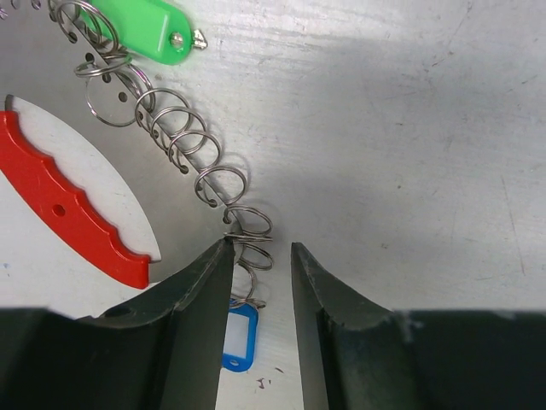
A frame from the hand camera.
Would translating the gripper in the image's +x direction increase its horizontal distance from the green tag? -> Yes.
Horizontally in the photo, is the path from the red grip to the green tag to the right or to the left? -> right
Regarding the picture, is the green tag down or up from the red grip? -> up
